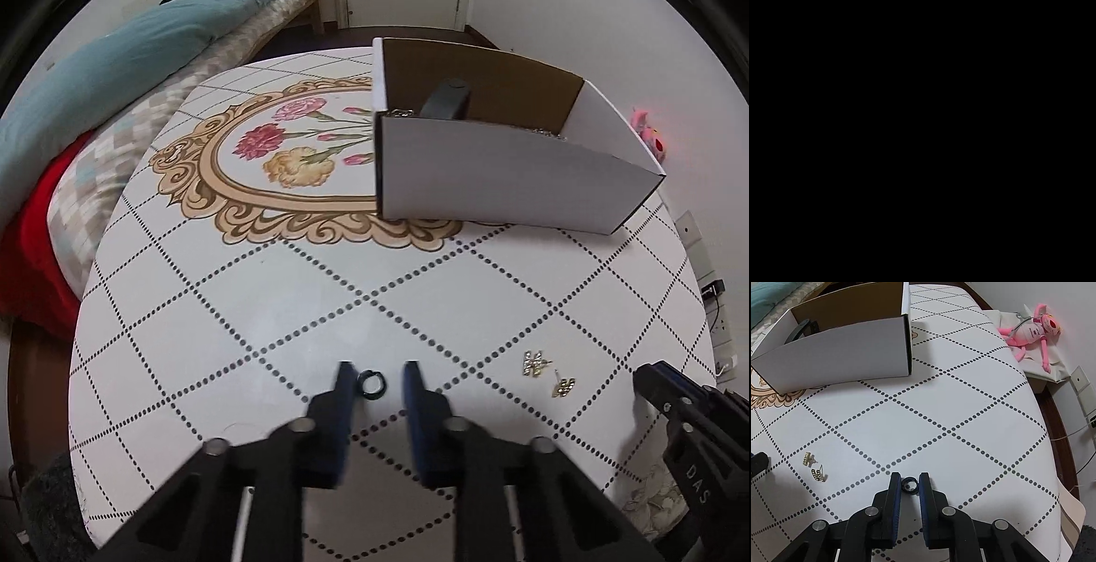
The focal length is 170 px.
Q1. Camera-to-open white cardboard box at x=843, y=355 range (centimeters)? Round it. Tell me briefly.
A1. Roughly 14 cm from the viewpoint.

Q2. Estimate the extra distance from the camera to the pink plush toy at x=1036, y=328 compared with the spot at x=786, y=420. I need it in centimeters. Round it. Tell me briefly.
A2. 36 cm behind.

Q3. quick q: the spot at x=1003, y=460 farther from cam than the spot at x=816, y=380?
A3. no

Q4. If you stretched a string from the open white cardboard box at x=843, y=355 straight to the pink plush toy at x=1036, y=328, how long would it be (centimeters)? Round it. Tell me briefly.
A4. Close to 74 cm.

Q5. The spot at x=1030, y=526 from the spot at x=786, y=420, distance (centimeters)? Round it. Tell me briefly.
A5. Looks like 27 cm.

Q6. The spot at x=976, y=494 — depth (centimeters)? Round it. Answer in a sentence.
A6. It's roughly 12 cm from the lens.

